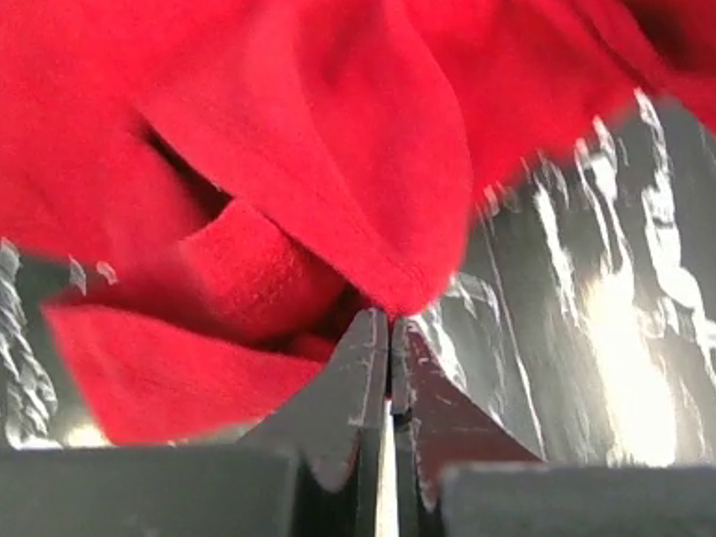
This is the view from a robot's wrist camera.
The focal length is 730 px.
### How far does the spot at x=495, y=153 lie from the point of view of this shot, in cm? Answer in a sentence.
In this image, the depth of the spot at x=495, y=153 is roughly 44.4 cm.

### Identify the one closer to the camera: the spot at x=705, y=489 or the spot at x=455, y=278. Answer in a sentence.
Comparing the spot at x=705, y=489 and the spot at x=455, y=278, the smaller distance from the camera belongs to the spot at x=705, y=489.

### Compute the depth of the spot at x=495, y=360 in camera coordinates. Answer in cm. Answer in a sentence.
The distance from the camera to the spot at x=495, y=360 is 43.7 cm.

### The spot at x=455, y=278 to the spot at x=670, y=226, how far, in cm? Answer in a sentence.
The Euclidean distance from the spot at x=455, y=278 to the spot at x=670, y=226 measures 15.1 cm.

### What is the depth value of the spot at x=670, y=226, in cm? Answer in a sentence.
The depth at the spot at x=670, y=226 is 46.4 cm.

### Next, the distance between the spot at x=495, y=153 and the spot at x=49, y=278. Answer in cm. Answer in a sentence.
A straight line from the spot at x=495, y=153 to the spot at x=49, y=278 would be 26.8 cm long.

